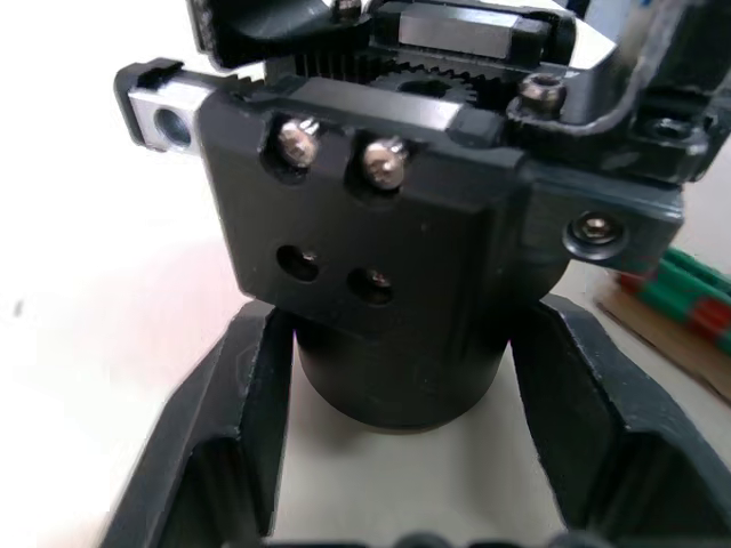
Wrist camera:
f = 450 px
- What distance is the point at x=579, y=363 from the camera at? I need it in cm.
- Approx. 6cm.
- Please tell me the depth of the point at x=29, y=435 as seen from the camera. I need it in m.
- Approx. 0.09m.
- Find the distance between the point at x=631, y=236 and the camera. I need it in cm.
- Approx. 5cm.
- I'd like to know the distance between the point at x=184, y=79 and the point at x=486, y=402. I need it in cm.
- Approx. 8cm.
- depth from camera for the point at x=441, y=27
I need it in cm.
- Approx. 7cm.
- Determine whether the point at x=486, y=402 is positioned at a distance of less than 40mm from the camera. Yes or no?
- No.
